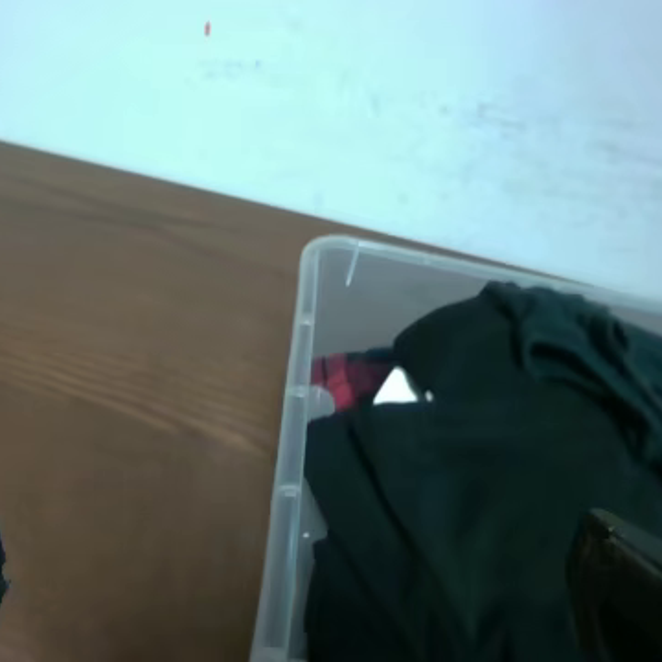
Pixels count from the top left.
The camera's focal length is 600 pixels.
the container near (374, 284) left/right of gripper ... right
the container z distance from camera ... 36.0 centimeters
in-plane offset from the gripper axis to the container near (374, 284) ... right 5.9 centimeters, then down 6.0 centimeters
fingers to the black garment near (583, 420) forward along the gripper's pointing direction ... 13.1 centimeters
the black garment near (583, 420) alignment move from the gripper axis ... right 12.6 centimeters, then down 6.7 centimeters
